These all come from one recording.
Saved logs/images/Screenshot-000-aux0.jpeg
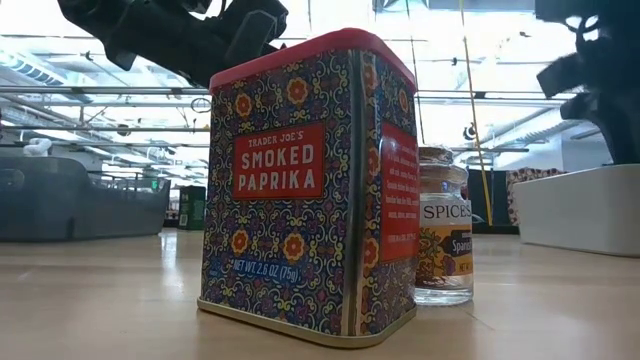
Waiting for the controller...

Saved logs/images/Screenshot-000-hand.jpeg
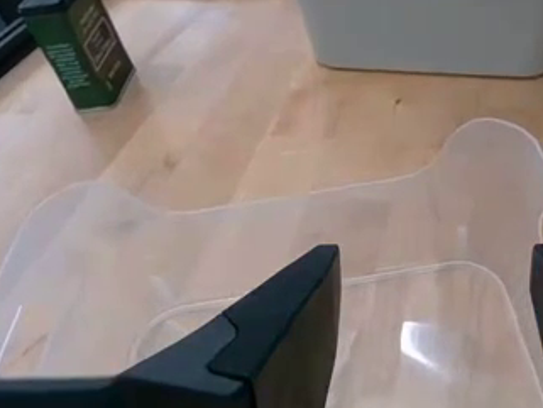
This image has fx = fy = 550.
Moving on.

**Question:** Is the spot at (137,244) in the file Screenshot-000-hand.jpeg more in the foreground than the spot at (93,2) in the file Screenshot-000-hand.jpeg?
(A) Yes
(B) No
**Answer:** (A) Yes

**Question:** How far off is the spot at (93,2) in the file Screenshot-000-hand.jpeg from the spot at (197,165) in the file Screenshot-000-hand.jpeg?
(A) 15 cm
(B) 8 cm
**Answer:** (A) 15 cm

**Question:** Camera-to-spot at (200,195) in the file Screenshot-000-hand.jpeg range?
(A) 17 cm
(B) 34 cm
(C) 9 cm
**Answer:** (B) 34 cm

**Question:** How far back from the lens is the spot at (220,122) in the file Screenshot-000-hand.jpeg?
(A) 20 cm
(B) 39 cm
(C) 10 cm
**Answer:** (B) 39 cm

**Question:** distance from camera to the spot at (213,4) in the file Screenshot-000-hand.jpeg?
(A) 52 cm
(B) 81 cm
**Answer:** (A) 52 cm

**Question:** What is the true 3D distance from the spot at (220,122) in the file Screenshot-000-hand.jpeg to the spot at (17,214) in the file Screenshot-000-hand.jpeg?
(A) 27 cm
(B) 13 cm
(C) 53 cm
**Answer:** (B) 13 cm

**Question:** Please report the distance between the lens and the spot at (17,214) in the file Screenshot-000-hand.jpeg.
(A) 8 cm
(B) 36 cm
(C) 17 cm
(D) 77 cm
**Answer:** (B) 36 cm

